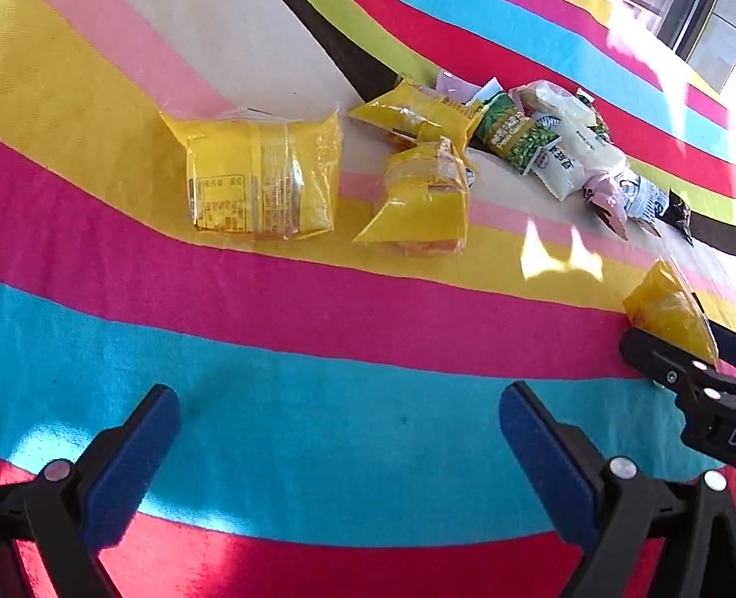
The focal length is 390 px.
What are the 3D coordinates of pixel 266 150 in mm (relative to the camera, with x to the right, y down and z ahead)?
(-36, -53, 128)

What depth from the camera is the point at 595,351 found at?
17.4 centimetres

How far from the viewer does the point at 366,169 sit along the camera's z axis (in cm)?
20.7

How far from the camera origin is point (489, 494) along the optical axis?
0.399 ft

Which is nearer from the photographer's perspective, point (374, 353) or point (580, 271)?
point (374, 353)

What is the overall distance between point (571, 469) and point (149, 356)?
5.22 inches

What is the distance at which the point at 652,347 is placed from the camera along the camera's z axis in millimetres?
146

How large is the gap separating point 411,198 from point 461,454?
3.91 inches

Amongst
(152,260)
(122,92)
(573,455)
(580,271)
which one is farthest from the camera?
(580,271)

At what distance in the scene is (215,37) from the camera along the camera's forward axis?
0.130 metres

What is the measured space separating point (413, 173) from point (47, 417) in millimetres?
170

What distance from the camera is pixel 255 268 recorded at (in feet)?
0.497

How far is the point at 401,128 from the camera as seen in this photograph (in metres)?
0.207

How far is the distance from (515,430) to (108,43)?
186 mm

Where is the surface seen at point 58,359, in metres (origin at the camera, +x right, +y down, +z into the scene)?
(-0.108, 0.023, 0.103)

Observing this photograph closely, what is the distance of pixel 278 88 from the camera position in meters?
0.170

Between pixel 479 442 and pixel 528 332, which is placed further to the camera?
pixel 528 332

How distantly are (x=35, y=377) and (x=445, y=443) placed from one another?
14.9 cm

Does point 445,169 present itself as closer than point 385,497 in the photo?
No

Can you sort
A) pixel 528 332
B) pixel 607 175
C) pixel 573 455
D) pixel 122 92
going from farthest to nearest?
pixel 607 175
pixel 528 332
pixel 122 92
pixel 573 455

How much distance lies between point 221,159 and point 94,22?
0.242 feet

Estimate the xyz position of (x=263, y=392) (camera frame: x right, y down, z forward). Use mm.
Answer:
(-35, 32, 125)

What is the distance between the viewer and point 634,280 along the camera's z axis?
0.727 feet
